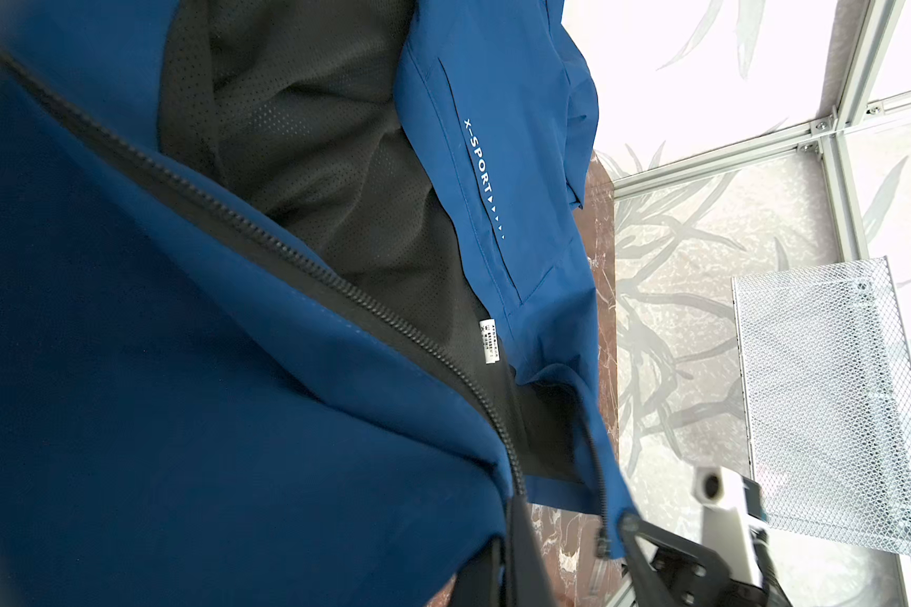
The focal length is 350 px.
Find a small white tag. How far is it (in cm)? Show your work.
Location: (489, 336)
Opposite edges: (486, 320), (493, 362)
Size in pixels = sqrt((493 - 486)^2 + (362 - 320)^2) = 43 px
Actual size ≈ 3.4 cm
Distance from the camera = focal length * actual size / size in pixels = 350 * 3.4 / 43 = 27.7 cm
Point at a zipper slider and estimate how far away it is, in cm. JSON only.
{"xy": [598, 575], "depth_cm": 51.1}
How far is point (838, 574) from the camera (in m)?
0.514
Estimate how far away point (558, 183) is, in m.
0.343
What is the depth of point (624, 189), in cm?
80.3
